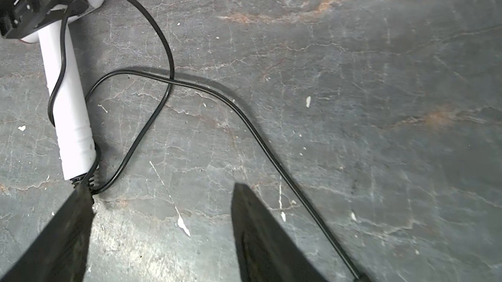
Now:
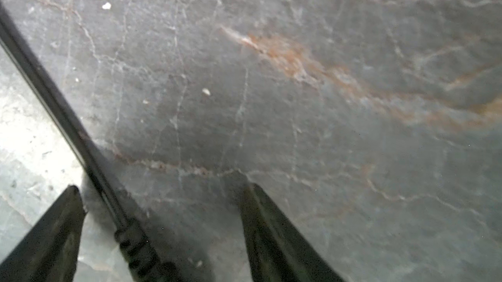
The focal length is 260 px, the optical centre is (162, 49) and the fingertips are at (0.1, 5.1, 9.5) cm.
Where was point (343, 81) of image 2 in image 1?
[263, 17]
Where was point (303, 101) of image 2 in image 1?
[251, 29]
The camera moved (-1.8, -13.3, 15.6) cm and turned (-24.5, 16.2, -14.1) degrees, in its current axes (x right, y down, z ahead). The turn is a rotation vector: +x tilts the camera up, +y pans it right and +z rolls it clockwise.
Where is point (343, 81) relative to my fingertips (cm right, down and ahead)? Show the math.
In image 1: (263, 17)
Lens distortion: small
With the camera's turn undone = (263, 17) rotated by (24.5, -16.2, 14.1) degrees = (212, -82)
Parallax in y = -82 - 81 = -163 px
Pixels from centre = -82 - 49 = -131 px
Depth = (focal length * move down - pixels from centre * move ahead) / parallax = (260 * (-13.3) - (-131) * 15.6) / (-163) = (-3458 - (-2043.6)) / (-163) = -1414.4 / (-163) = 8.7 cm
Right of the camera = (x - centre x) * depth / focal length = (343 - 162) * 8.7 / 260 = 6.1 cm
Down from the camera = (y - centre y) * depth / focal length = (81 - 49) * 8.7 / 260 = 1.1 cm
Offset = (right, down, depth) - fingertips = (6.1, 1.1, 8.7) - (0.1, 5.1, 9.5) = (6.0, -4.0, -0.8) cm
Between the fingers? no
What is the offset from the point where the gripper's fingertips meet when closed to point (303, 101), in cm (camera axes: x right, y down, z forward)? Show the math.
In image 1: (251, 29)
Lens distortion: small
With the camera's turn undone = (251, 29) rotated by (24.5, -16.2, 14.1) degrees = (196, -73)
Parallax in y = -73 - 101 = -174 px
Pixels from centre = -73 - 49 = -122 px
Depth = (focal length * move down - pixels from centre * move ahead) / parallax = (260 * (-13.3) - (-122) * 15.6) / (-174) = (-3458 - (-1903.2)) / (-174) = -1554.8 / (-174) = 8.9 cm
Right of the camera = (x - centre x) * depth / focal length = (303 - 162) * 8.9 / 260 = 4.8 cm
Down from the camera = (y - centre y) * depth / focal length = (101 - 49) * 8.9 / 260 = 1.8 cm
Offset = (right, down, depth) - fingertips = (4.8, 1.8, 8.9) - (0.1, 5.1, 9.5) = (4.7, -3.3, -0.6) cm
Between the fingers? no
